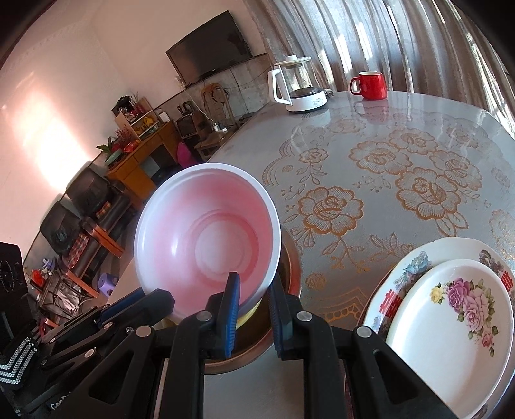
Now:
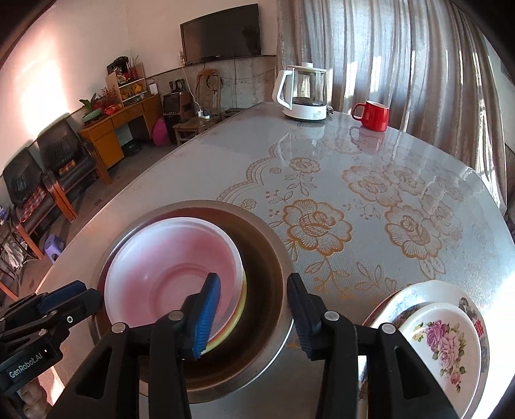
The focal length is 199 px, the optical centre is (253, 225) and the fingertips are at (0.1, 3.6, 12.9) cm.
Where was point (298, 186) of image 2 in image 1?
[309, 177]
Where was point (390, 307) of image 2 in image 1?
[395, 274]
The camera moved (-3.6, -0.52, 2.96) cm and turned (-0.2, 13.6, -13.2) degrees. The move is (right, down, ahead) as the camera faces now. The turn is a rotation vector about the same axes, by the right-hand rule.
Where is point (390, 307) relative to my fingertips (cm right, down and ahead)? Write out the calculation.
Match in image 1: (395, 274)
Lens distortion: too large to triangulate
Depth ≈ 11.7 cm
Right of the camera ≈ 10.7 cm
Down from the camera ≈ 6.4 cm
From the fingertips = (right, down, depth) − fingertips = (10.7, 6.4, 11.7) − (0.1, 3.6, 12.9) = (10.6, 2.8, -1.2) cm
Between the fingers? no
